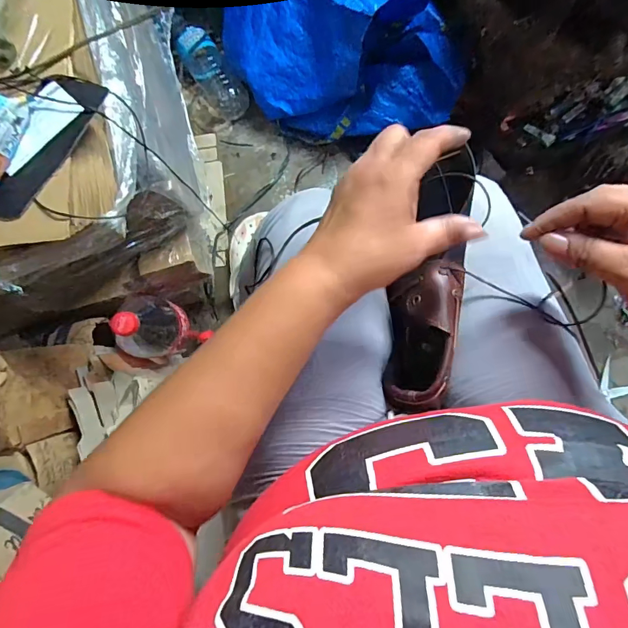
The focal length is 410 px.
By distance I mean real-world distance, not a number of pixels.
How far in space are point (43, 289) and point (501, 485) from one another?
23.36 inches

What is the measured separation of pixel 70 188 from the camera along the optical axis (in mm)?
377

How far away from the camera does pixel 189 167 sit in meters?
0.61

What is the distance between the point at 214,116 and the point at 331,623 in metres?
0.95

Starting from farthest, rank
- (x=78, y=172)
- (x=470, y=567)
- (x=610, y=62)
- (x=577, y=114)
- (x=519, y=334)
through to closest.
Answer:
(x=577, y=114) > (x=610, y=62) > (x=78, y=172) > (x=519, y=334) > (x=470, y=567)

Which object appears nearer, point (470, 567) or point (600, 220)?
point (470, 567)

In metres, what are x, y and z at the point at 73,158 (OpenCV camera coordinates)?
(-0.224, -0.145, 0.383)

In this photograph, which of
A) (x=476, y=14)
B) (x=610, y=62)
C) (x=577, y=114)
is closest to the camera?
(x=610, y=62)

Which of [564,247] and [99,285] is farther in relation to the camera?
[99,285]

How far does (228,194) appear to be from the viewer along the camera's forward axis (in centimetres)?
85.3

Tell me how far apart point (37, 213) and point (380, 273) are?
0.32 meters

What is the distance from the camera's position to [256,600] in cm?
15.3

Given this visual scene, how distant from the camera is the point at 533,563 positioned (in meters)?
0.15

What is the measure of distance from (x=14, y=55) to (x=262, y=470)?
451mm

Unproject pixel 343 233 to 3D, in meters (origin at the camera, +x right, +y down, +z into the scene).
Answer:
(0.019, -0.052, 0.265)

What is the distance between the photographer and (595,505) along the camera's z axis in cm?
16.5

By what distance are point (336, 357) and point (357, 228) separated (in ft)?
0.39

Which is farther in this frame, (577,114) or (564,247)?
(577,114)

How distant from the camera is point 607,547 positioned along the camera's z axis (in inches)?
5.77

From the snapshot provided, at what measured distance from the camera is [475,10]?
22.75 inches

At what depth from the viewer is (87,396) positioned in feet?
1.76

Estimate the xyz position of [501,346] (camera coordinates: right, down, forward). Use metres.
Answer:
(0.156, 0.027, 0.341)

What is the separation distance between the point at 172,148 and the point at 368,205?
415 millimetres
